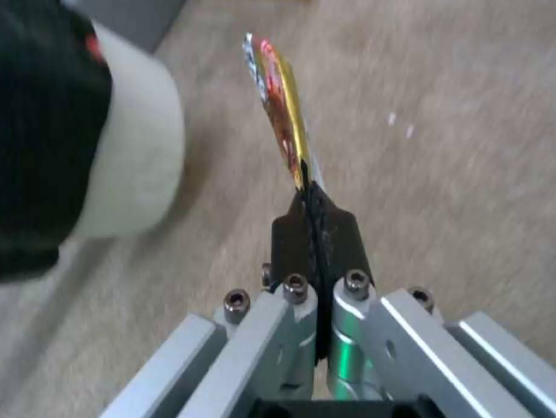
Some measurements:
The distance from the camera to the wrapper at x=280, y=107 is 0.160 m.
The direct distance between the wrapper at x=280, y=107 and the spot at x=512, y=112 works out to 0.334 m.
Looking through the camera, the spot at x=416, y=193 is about 0.354 m away.
